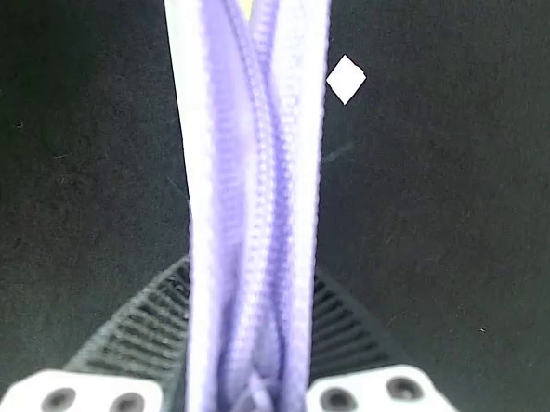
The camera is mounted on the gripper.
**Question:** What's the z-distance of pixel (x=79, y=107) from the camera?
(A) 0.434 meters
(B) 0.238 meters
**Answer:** (B)

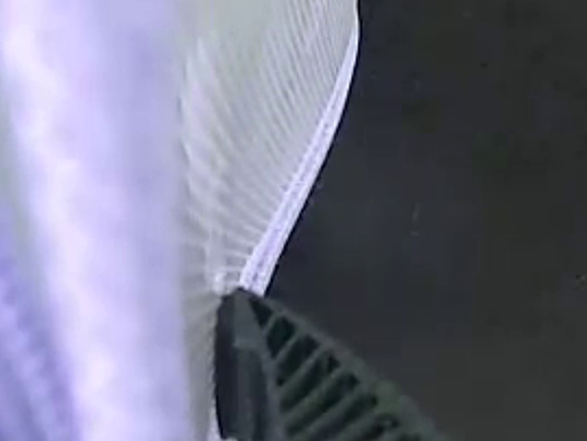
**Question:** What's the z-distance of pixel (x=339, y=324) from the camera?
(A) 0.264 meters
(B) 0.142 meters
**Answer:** (A)

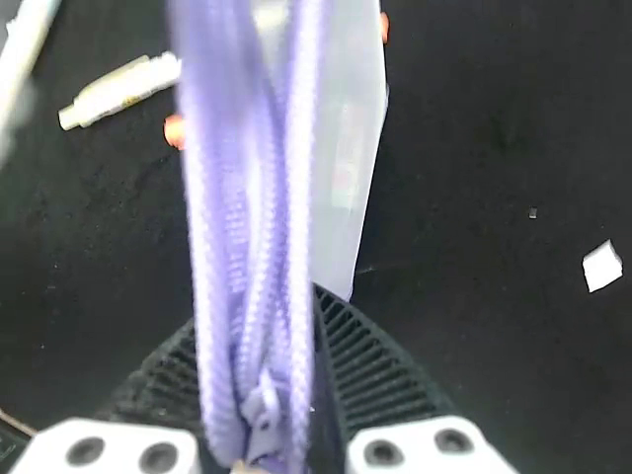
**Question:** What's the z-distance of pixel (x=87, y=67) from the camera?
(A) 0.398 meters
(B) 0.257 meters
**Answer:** (B)

